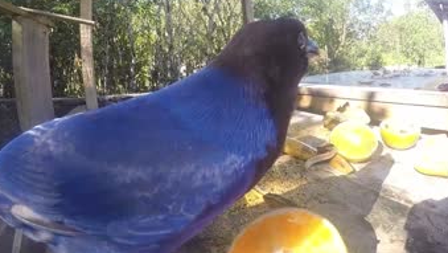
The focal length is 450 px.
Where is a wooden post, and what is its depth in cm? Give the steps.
Location: (32, 72)
Edge pixels: (28, 17), (35, 125)
Apparent span = √((35 − 28)² + (125 − 17)²) = 108 px
True span ≈ 40.0 cm
Distance = focal length × true span / apparent span = 450 × 40.0 / 108 = 166.7 cm
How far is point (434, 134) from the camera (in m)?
1.939
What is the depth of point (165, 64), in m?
1.852
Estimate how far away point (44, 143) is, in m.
1.497
